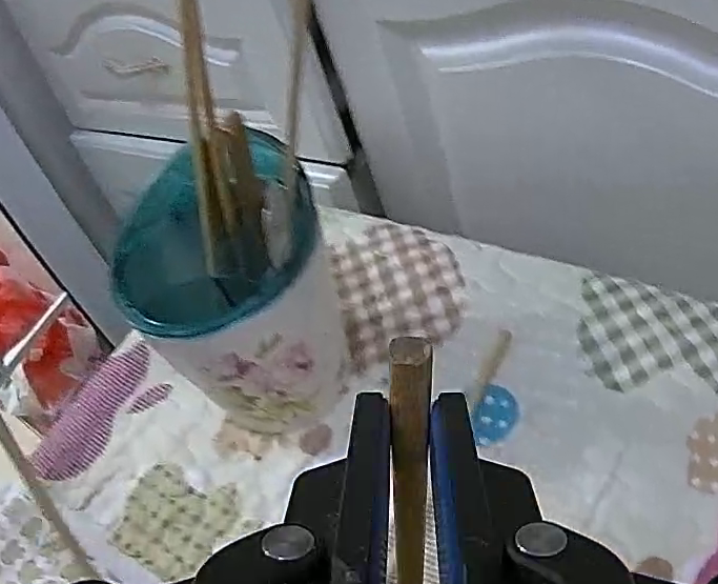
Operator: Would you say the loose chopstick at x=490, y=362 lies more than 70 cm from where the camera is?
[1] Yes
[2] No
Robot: [2] No
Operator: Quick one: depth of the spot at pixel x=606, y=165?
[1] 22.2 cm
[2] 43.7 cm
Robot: [2] 43.7 cm
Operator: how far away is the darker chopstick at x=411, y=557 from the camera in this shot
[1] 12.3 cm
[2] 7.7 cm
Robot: [1] 12.3 cm
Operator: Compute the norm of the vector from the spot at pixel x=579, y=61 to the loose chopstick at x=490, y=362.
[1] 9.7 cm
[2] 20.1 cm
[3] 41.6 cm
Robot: [2] 20.1 cm
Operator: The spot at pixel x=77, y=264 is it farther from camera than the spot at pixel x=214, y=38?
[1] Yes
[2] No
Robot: [1] Yes
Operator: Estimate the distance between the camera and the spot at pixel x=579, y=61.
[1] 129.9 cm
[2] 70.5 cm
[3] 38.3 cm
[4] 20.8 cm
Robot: [3] 38.3 cm
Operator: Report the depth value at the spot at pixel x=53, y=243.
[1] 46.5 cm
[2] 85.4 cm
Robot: [2] 85.4 cm
